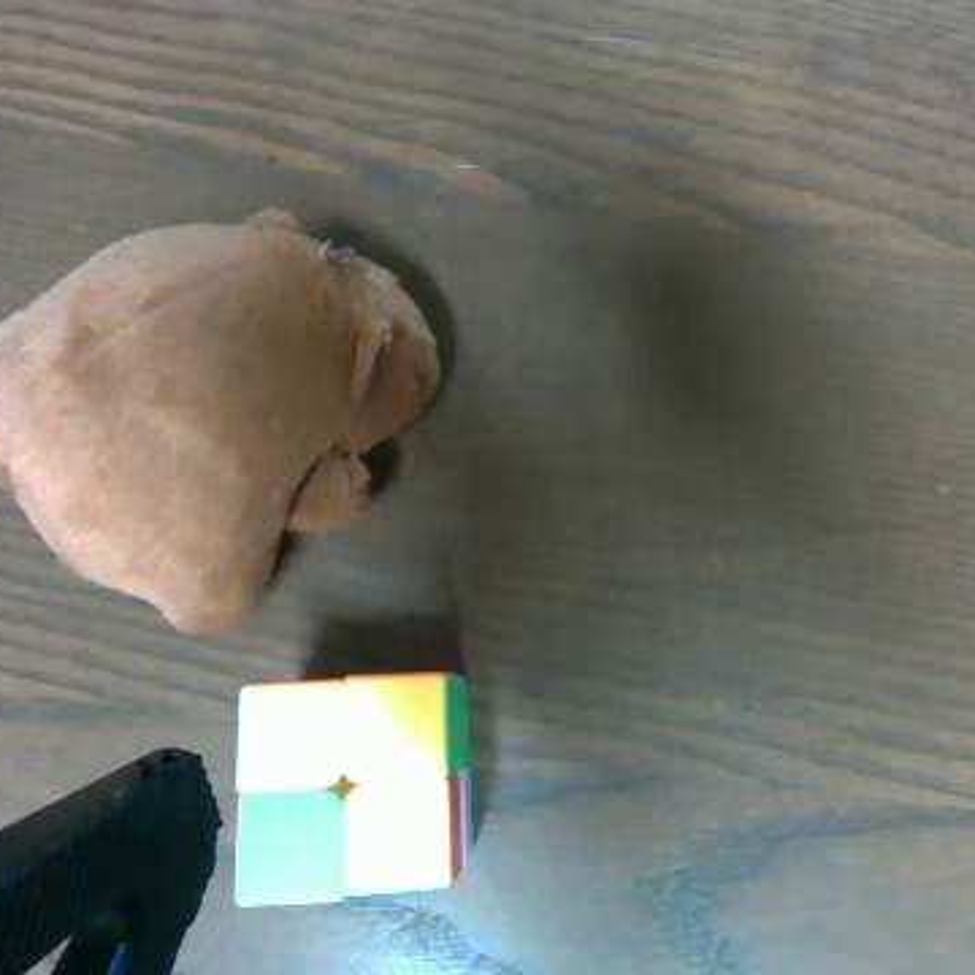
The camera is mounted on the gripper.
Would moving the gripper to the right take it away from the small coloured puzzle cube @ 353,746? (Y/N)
Y
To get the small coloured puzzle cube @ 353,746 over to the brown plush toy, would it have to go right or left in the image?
left
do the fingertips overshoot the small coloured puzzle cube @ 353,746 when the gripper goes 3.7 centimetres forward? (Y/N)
N
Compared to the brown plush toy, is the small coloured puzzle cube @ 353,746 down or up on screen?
down
